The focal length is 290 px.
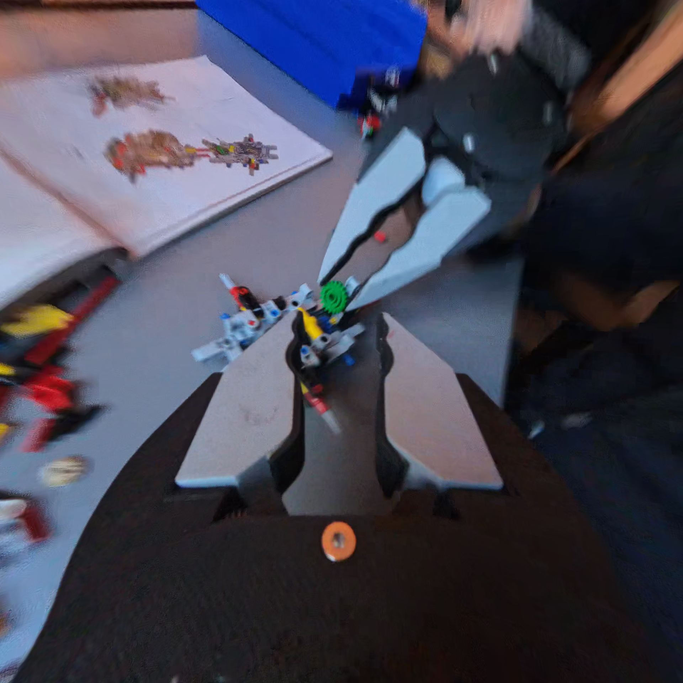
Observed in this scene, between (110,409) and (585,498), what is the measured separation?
1.060 feet

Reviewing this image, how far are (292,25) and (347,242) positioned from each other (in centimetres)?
39.8

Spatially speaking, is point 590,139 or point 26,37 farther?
point 590,139

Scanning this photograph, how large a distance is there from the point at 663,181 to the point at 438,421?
15.94 inches

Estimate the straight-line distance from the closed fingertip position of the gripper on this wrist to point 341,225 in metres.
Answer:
0.061

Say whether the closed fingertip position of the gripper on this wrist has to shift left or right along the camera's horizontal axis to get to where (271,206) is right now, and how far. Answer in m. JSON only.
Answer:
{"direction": "left", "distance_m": 0.065}

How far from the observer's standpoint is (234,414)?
7.9 centimetres

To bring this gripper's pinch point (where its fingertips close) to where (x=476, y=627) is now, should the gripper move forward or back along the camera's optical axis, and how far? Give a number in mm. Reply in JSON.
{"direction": "back", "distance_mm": 111}

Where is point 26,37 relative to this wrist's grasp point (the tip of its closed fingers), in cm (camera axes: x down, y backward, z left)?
(-26.8, -11.4, 29.3)

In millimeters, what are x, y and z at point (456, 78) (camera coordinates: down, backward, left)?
(-144, -157, -63)

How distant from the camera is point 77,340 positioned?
163 millimetres

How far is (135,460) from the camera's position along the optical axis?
0.220 feet

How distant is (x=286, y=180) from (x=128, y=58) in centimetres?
21.6

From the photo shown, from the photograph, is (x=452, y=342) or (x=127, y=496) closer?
(x=127, y=496)

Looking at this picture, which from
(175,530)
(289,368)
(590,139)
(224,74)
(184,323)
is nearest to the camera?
(175,530)

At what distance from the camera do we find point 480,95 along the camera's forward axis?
0.512ft

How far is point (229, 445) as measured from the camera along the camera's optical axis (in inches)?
2.77

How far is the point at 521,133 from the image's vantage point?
15.5 centimetres

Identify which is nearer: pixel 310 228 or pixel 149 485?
pixel 149 485

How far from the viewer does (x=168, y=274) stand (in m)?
0.200

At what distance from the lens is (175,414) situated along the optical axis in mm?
79

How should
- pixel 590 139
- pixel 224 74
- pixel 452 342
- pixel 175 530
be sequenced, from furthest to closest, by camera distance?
pixel 590 139
pixel 224 74
pixel 452 342
pixel 175 530

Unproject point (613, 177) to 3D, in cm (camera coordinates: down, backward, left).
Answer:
(-17.8, -31.1, -29.4)

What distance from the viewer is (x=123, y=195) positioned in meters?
0.214

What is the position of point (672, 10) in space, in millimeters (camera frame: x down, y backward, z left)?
(-3874, -3354, -3874)

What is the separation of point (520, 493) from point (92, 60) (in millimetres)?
472

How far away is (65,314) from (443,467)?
0.692ft
